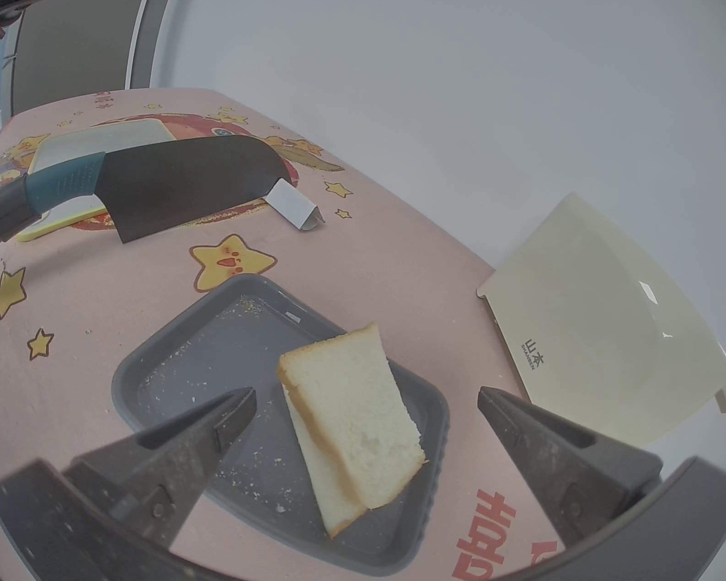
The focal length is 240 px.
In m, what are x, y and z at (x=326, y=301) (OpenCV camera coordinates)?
(-0.035, 0.010, 0.224)

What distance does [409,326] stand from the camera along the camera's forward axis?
0.237m

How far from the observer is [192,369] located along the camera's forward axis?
13.7 cm

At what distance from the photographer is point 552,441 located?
5.3cm

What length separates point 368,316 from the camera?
23.3 centimetres

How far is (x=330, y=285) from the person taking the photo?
0.235m

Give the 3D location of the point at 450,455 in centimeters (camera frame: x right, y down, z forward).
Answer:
(6.6, 12.7, 15.5)

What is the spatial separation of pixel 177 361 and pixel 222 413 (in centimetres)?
10.3

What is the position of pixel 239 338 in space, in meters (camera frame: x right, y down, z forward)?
(-0.091, 0.036, 0.162)

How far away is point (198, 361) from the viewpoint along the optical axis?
0.142 meters

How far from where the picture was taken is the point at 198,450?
0.053 metres

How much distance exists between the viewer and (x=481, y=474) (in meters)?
0.147

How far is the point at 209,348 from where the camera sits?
150mm
